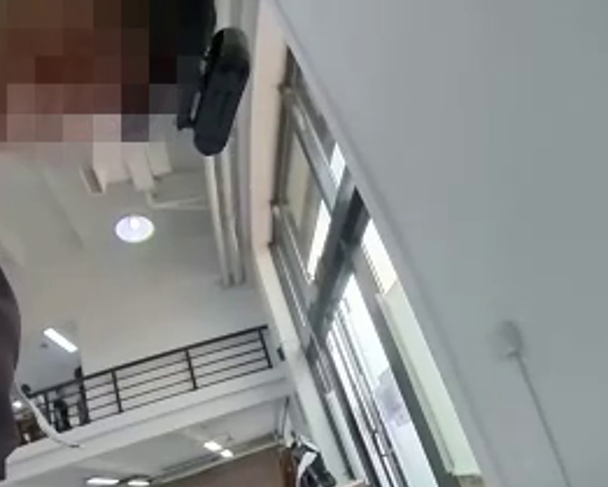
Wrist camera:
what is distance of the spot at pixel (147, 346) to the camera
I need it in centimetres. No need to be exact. 581 centimetres.
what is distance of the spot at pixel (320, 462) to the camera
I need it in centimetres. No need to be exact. 378 centimetres.
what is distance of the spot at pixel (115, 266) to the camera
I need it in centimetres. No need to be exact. 642 centimetres.
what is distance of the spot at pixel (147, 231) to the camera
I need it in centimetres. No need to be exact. 541 centimetres.
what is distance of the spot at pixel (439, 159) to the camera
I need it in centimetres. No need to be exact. 107 centimetres.
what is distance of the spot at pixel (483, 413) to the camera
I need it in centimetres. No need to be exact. 94 centimetres.
